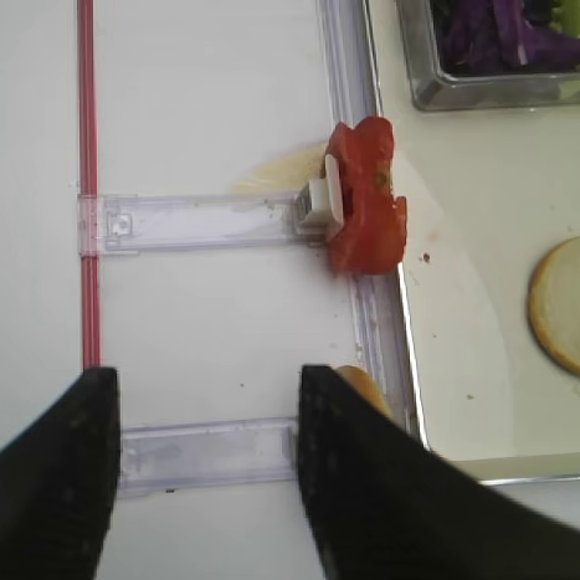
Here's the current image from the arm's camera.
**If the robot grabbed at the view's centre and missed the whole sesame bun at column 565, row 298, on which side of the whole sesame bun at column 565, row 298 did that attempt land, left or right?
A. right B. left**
B.

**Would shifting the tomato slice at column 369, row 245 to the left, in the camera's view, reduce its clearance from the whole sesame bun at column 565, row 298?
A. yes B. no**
B.

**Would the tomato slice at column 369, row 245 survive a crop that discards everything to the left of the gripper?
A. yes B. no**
A.

